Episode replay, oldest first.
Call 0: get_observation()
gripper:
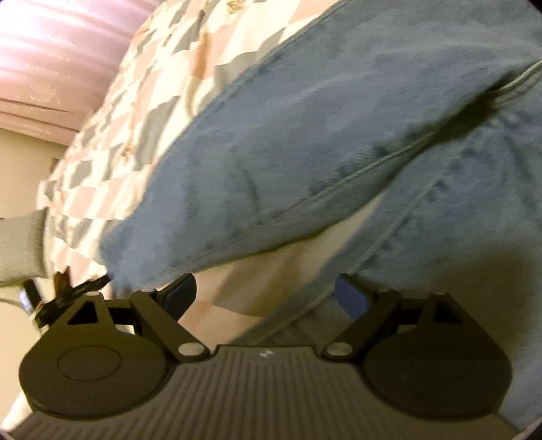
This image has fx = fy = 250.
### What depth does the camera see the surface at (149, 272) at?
0.368 metres

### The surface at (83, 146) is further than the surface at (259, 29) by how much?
0.543 metres

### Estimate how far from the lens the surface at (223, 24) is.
0.338 metres

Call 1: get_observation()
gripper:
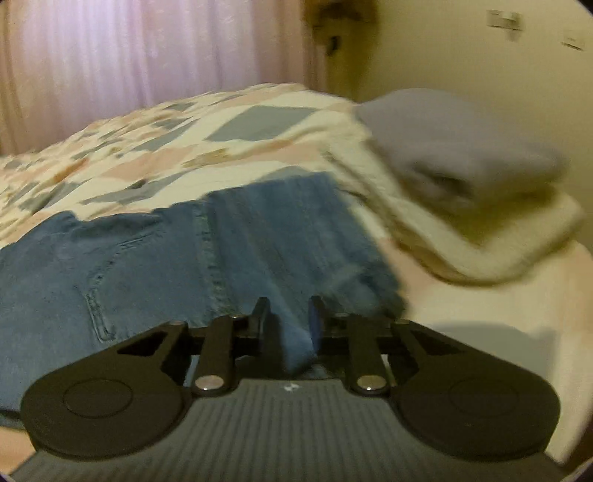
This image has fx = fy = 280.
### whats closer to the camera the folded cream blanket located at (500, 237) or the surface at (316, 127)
the folded cream blanket located at (500, 237)

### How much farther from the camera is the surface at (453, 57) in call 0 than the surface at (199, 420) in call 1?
0.076 metres

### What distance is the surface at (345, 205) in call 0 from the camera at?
0.180 metres

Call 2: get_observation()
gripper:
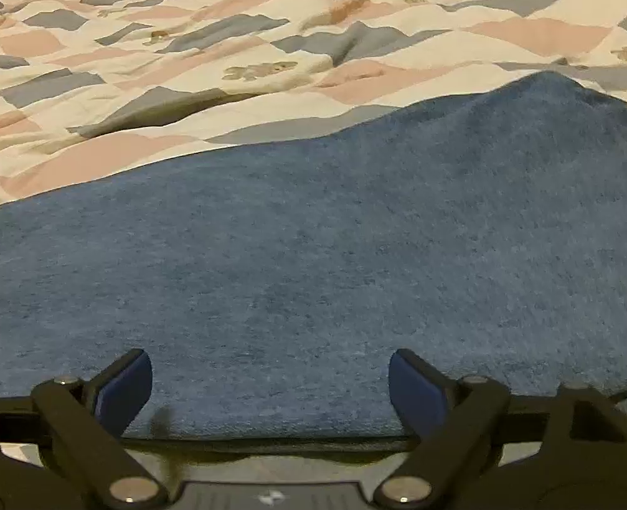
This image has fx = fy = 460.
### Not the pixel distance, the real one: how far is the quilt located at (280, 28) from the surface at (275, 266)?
0.445 metres

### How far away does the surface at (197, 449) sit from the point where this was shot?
0.163 metres

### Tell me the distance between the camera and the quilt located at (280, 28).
0.558 metres

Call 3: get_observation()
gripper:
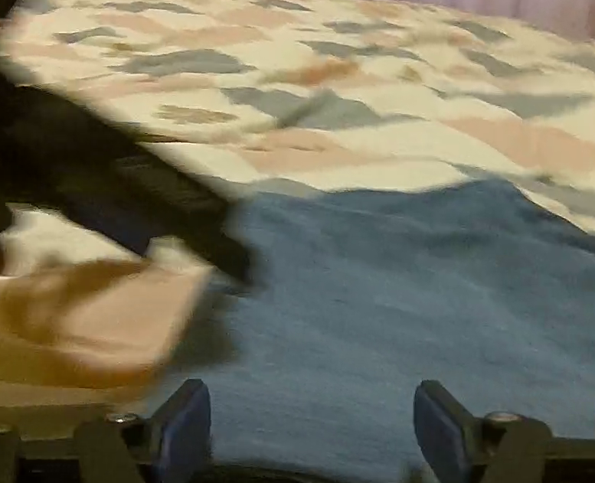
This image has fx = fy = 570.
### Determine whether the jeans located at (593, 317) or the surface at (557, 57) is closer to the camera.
the jeans located at (593, 317)

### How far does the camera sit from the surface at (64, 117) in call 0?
1.306 metres

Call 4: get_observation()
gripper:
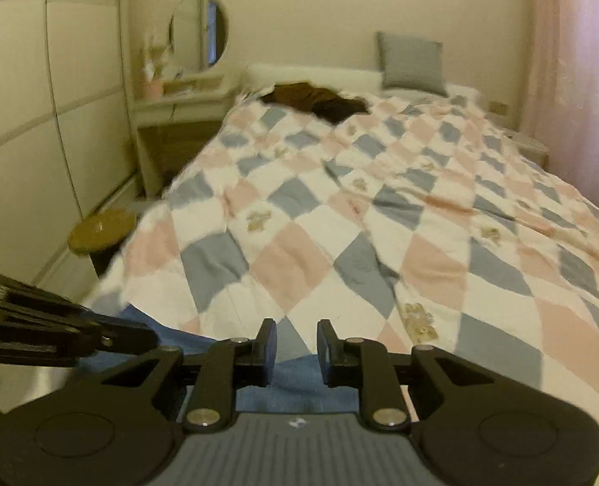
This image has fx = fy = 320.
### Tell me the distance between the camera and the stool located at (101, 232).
0.892 metres

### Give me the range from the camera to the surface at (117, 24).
1.393 metres

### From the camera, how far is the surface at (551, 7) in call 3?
1.735 metres

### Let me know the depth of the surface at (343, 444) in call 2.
0.156 metres

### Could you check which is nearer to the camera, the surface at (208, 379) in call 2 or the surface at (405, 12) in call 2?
the surface at (208, 379) in call 2

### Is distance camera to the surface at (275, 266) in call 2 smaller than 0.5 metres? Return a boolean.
true

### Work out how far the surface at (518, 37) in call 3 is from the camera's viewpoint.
1.124 metres

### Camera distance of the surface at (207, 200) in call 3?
0.187 metres

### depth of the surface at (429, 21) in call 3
1.077 metres

